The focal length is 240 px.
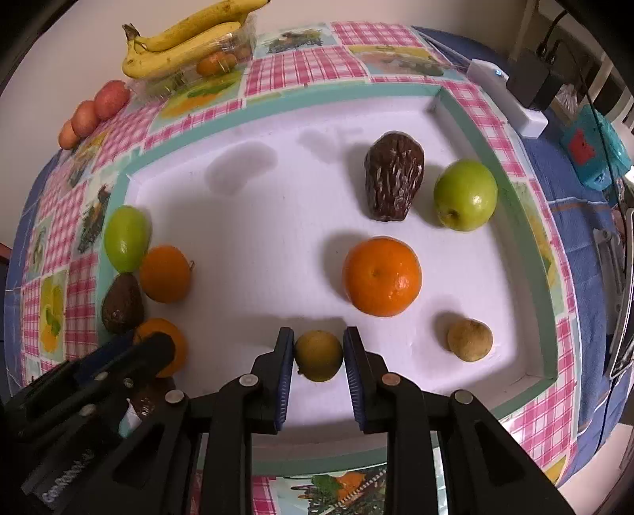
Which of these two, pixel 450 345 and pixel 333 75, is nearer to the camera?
pixel 450 345

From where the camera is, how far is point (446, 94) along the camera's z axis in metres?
0.133

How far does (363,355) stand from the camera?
3.61 inches

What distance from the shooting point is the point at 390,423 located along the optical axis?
0.063 meters

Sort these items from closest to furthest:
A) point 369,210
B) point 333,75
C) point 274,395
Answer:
point 274,395
point 369,210
point 333,75

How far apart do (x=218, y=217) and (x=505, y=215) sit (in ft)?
0.635

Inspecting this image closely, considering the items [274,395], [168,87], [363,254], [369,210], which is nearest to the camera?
[274,395]

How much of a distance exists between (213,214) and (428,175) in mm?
151

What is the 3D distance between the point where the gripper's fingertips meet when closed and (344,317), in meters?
0.019

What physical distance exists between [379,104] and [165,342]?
21.9cm

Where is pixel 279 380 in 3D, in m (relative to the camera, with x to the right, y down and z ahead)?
(-0.013, 0.038, 0.078)

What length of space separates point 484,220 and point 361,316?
0.089 m

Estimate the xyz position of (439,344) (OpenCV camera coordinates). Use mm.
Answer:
(69, 40, 120)

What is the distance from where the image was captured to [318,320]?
131 mm

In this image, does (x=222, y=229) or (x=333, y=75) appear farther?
(x=333, y=75)

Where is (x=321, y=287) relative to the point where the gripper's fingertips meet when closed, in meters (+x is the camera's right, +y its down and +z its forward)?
(0.002, -0.028, 0.006)

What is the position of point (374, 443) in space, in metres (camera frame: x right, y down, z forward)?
(0.031, 0.091, 0.104)

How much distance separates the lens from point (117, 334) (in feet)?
0.389

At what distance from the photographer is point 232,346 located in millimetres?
132

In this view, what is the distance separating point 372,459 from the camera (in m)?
0.088

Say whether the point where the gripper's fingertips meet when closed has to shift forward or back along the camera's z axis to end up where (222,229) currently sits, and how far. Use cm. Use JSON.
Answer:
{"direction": "forward", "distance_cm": 2.2}

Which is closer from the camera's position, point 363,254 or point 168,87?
point 363,254

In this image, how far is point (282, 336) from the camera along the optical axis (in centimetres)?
10.8

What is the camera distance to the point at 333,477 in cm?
10.7

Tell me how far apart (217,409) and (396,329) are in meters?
0.098

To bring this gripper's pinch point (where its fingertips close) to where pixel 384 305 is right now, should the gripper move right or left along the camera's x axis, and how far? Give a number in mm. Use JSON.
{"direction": "right", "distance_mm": 29}

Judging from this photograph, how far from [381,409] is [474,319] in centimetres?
7.9
